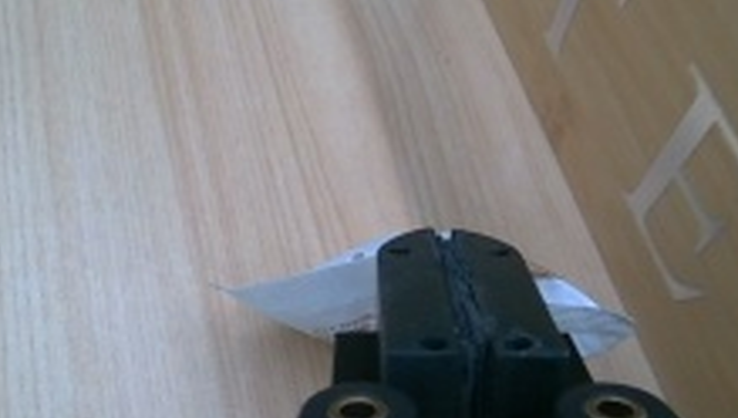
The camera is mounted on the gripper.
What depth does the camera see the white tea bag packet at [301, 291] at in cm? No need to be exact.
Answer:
12
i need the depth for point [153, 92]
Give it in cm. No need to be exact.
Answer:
18
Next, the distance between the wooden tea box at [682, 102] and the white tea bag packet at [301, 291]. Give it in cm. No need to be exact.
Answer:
7
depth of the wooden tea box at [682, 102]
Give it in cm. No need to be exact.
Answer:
12
